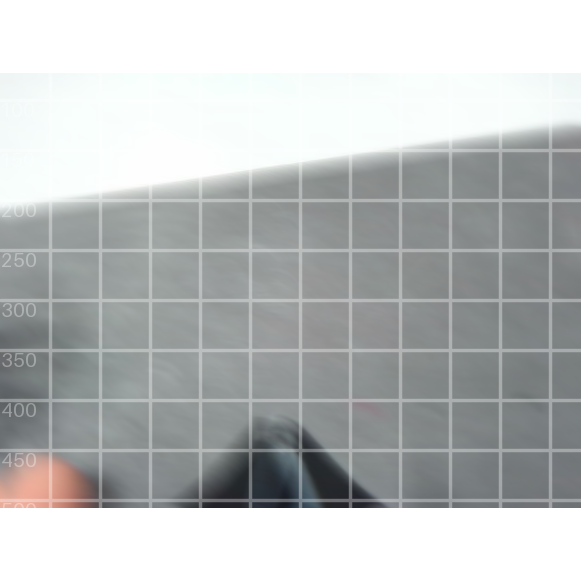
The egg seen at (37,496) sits 156 millimetres from the gripper's fingertips.
